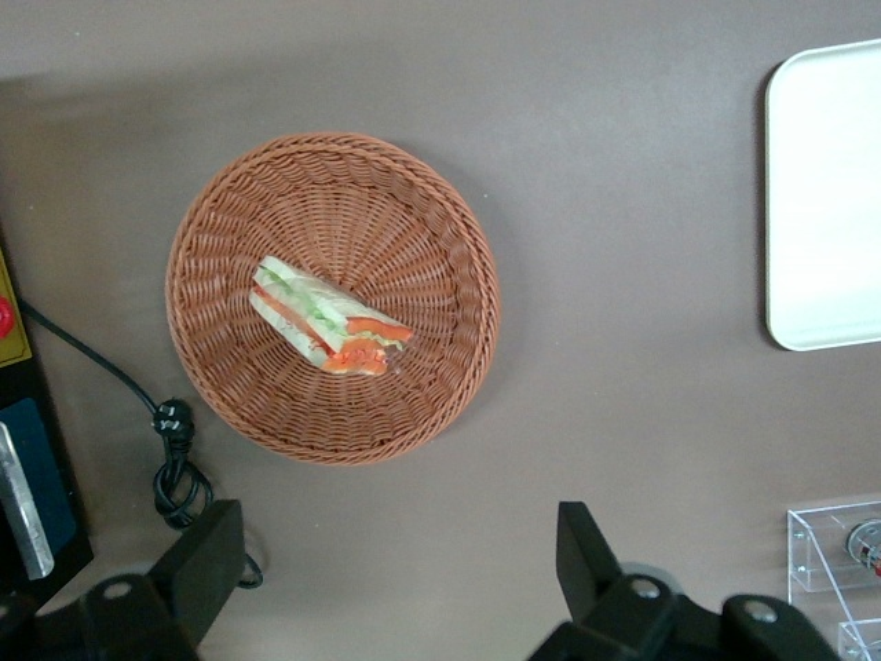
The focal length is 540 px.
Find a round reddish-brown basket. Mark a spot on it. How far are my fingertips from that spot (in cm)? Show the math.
Where the fingertips would meet: pixel (404, 508), depth ≈ 16.3 cm
Round reddish-brown basket: pixel (220, 207), depth ≈ 45.7 cm
Ahead = object depth − fingertip depth = 45.7 − 16.3 = 29.4 cm
Right of the fingertips ≈ -18.0 cm
Down from the fingertips ≈ -16.4 cm
Total distance = √(ahead² + right² + down²) = √(29.4² + (-18.0)² + (-16.4)²) = 38.2 cm
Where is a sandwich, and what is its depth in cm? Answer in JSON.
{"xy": [331, 328], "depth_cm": 40.2}
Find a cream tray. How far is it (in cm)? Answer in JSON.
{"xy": [833, 193], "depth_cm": 48.3}
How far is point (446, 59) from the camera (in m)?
0.47
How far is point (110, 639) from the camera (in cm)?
8.7
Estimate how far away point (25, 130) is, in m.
0.49
